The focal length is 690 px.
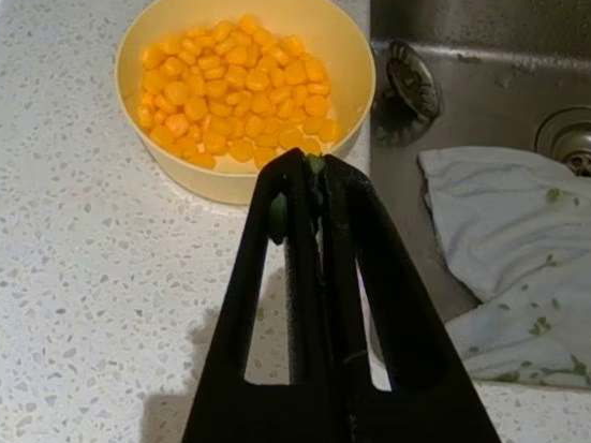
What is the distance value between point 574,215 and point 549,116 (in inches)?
4.42

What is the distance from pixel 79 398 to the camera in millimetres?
314

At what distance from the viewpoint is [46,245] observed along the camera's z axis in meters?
0.35

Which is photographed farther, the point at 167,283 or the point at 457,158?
the point at 457,158

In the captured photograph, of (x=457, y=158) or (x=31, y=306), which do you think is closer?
(x=31, y=306)

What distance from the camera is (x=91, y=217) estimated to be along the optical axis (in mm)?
354

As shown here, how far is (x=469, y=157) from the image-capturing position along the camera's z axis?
2.009 feet

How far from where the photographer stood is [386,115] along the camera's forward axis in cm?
63.1

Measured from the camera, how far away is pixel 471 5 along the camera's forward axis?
2.030ft

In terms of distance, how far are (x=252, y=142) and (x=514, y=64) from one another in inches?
16.19

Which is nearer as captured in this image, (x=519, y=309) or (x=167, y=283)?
(x=167, y=283)

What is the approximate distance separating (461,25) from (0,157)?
43.6 centimetres

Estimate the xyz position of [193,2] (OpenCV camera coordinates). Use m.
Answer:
(-0.049, -0.106, 0.330)

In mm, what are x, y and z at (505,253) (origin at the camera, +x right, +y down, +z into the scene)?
(164, 25, 558)

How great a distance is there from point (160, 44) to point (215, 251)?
4.16 inches

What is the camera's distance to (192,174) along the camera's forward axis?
32.2 centimetres

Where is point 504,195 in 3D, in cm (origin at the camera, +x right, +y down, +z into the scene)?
(17.1, -2.2, 58.6)

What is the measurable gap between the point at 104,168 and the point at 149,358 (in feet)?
0.35

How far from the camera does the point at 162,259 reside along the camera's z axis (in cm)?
34.7

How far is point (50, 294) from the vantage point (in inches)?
13.16

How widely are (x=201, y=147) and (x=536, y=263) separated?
327mm
